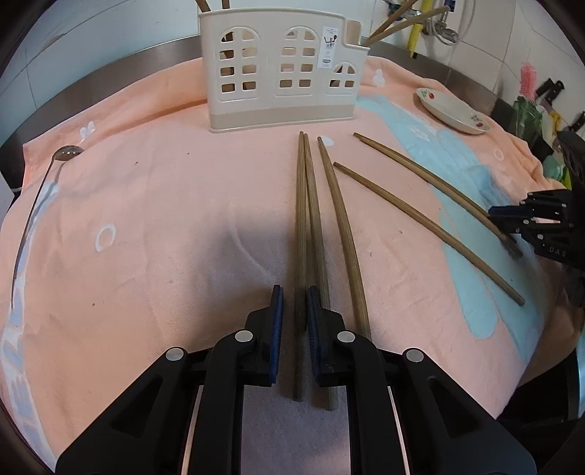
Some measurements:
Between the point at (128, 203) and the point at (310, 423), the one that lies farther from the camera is the point at (128, 203).
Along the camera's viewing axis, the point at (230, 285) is 12.7 centimetres out.
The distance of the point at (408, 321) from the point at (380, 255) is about 5.0 centimetres.
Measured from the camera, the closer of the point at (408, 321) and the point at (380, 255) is the point at (408, 321).
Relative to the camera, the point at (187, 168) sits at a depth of 18.5 centimetres.
